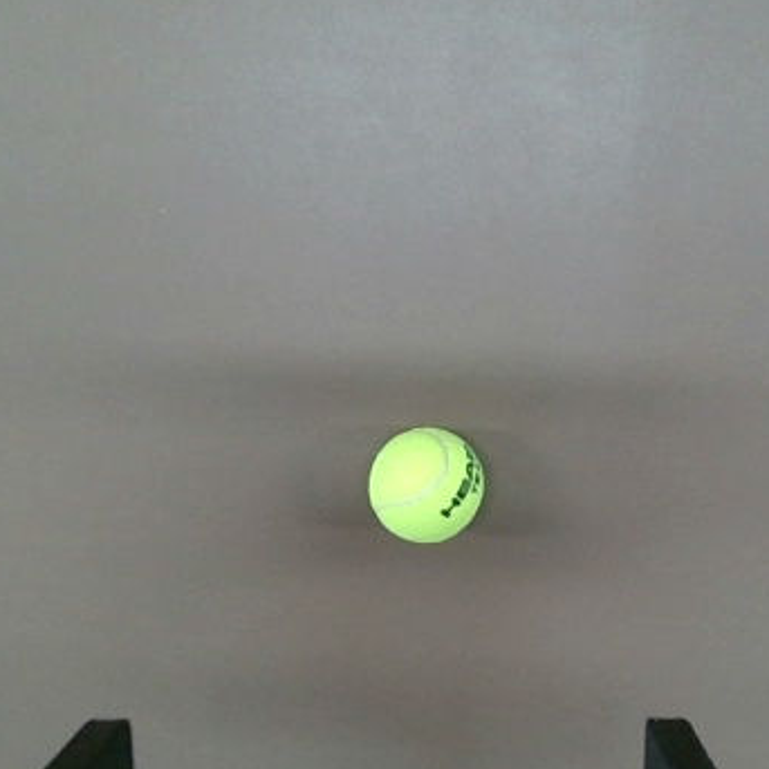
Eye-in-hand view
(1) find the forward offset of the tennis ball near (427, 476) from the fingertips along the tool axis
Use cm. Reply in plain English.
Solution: The tennis ball near (427, 476) lies ahead of the gripper tips, along the gripper axis, by 30.4 cm.
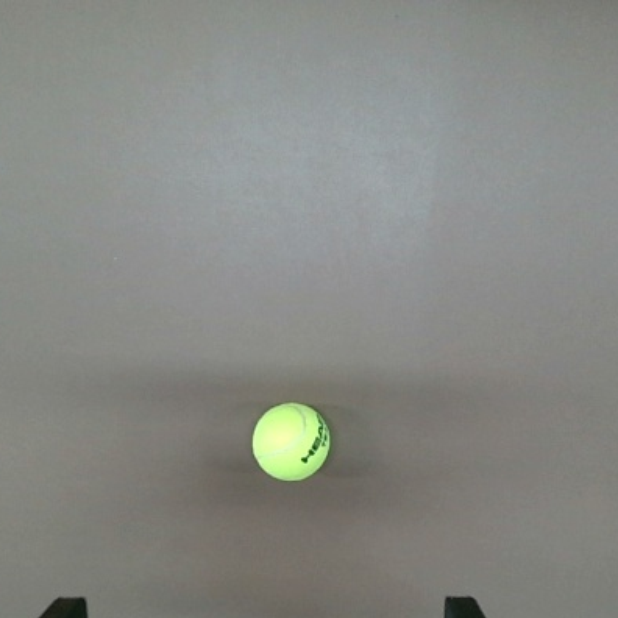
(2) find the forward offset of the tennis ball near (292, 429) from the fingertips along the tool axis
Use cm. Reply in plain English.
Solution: The tennis ball near (292, 429) lies ahead of the gripper tips, along the gripper axis, by 32.3 cm.
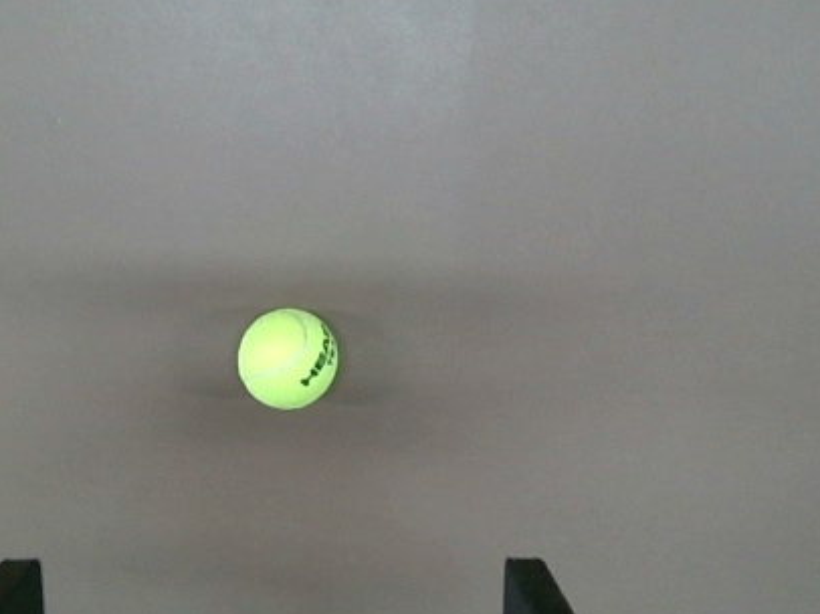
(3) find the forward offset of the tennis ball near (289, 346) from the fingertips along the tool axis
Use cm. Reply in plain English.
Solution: The tennis ball near (289, 346) lies ahead of the gripper tips, along the gripper axis, by 32.1 cm.
